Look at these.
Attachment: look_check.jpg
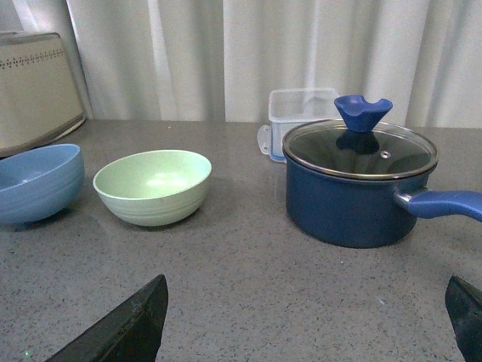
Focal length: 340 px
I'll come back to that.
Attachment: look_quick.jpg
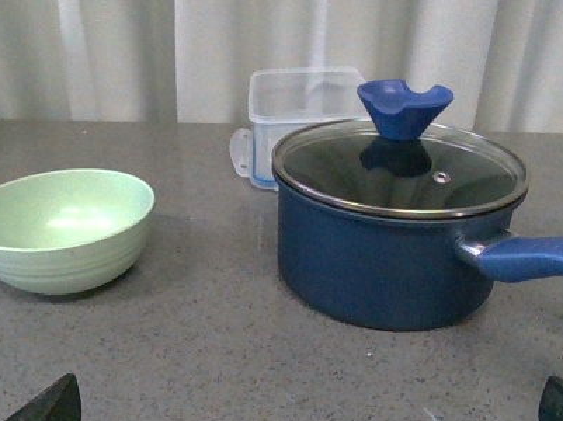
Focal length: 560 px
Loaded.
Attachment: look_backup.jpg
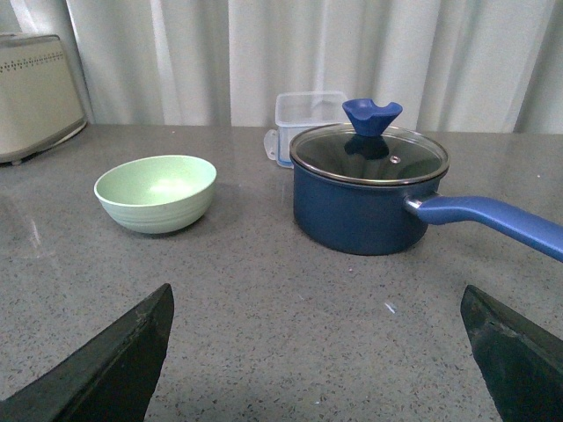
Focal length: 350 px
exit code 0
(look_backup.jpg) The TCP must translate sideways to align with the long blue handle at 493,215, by 5.9 inches right.
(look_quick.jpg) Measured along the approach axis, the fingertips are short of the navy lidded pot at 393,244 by 8.3 inches.
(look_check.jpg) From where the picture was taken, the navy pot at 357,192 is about 12.6 inches away.
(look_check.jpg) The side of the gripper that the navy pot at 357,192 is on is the right.
